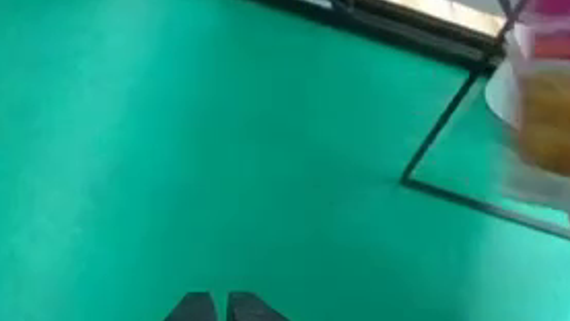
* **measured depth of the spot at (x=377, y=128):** 62.1 cm
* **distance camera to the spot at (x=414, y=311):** 46.1 cm
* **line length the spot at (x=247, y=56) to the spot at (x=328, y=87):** 8.0 cm
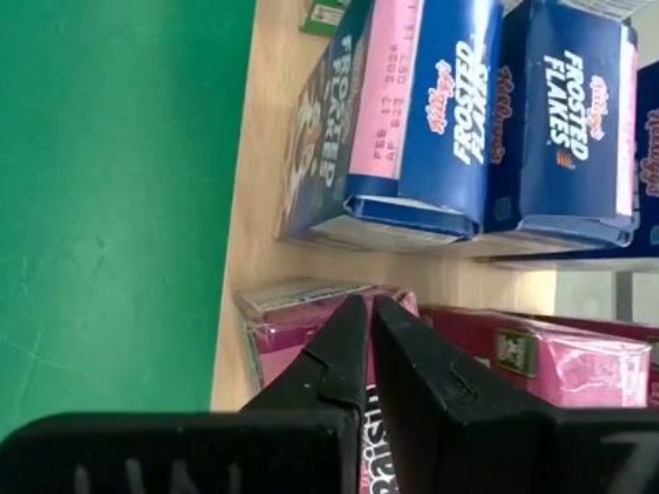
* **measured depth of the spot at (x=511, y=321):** 14.2 cm
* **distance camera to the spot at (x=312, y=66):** 24.0 cm
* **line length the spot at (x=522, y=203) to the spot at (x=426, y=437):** 8.6 cm
